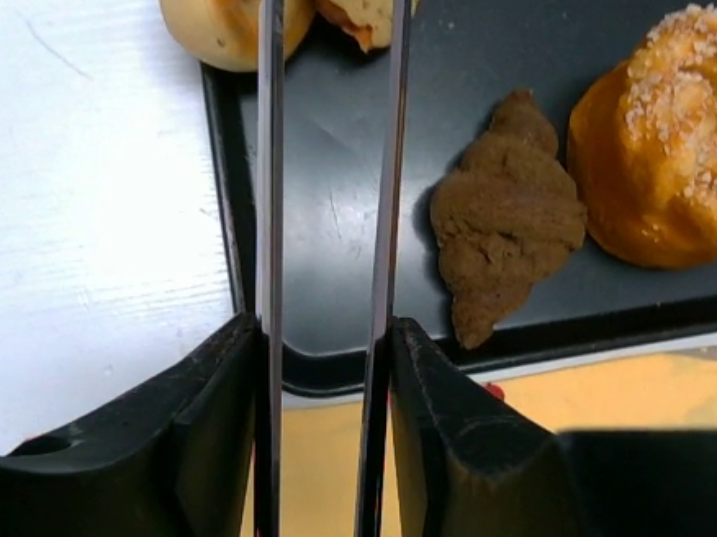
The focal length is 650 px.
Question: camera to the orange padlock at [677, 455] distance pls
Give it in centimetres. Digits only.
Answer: Not visible

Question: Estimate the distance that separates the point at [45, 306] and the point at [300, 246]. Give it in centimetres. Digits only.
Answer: 12.4

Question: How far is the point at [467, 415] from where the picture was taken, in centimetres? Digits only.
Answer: 8.8

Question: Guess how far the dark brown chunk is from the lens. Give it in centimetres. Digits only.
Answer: 27.9

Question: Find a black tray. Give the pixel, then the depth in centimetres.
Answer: [328, 187], 32.0 centimetres

